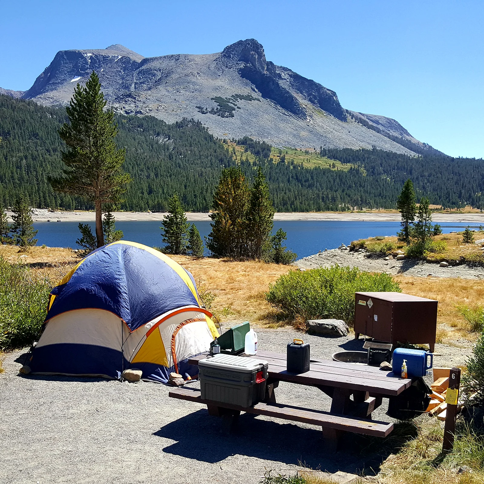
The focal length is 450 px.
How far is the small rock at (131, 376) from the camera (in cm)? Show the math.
Endpoints: (122, 374), (141, 376)
Real size ≈ 34.8 cm
Size in pixels = √((141 - 122)² + (376 - 374)²) = 19 px
Depth = focal length · real size / size in pixels = 450 · 34.8 / 19 = 824.2 cm
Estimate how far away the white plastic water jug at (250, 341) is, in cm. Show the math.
Endpoints: (251, 328), (250, 354)
Real size ≈ 38.1 cm
Size in pixels = √((251 - 250)² + (354 - 328)²) = 26 px
Depth = focal length · real size / size in pixels = 450 · 38.1 / 26 = 659.4 cm
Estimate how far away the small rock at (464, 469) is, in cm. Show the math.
Endpoints: (457, 471), (472, 469)
Real size ≈ 15.6 cm
Size in pixels = √((472 - 457)² + (471 - 469)²) = 15 px
Depth = focal length · real size / size in pixels = 450 · 15.6 / 15 = 468.0 cm
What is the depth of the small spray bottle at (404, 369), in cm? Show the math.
Endpoints: (404, 359), (404, 378)
Real size ≈ 25.5 cm
Size in pixels = 378 - 359 = 19 px
Depth = focal length · real size / size in pixels = 450 · 25.5 / 19 = 603.9 cm
